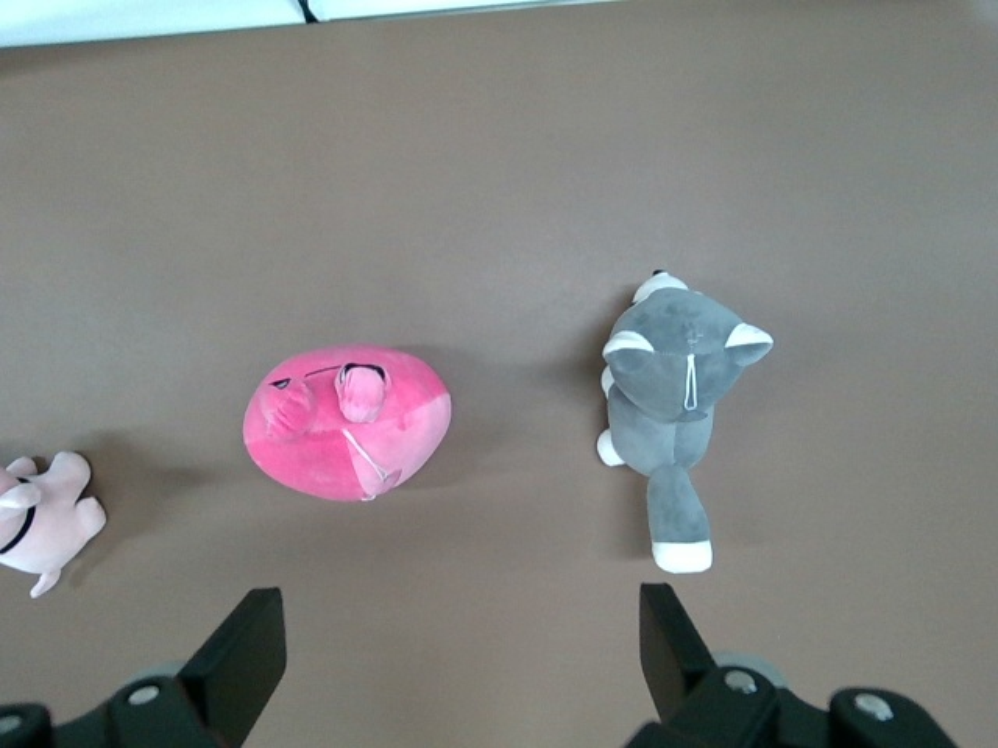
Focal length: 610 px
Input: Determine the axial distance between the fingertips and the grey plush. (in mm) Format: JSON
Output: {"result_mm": 335}
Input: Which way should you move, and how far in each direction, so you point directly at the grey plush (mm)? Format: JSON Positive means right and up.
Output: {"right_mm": 156, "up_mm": 43}
